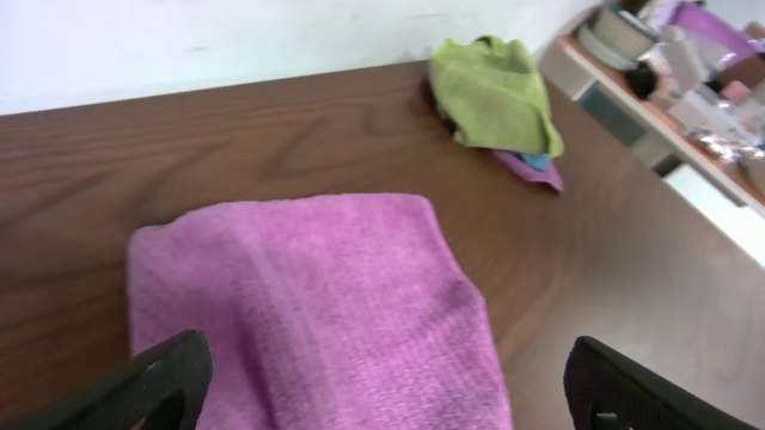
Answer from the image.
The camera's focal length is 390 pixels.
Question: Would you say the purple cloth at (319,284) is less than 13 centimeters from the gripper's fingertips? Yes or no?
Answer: no

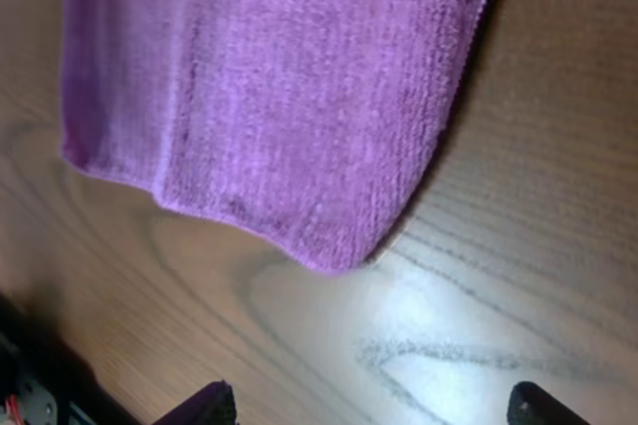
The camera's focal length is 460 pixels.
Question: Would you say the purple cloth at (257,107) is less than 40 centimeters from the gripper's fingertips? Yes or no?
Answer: yes

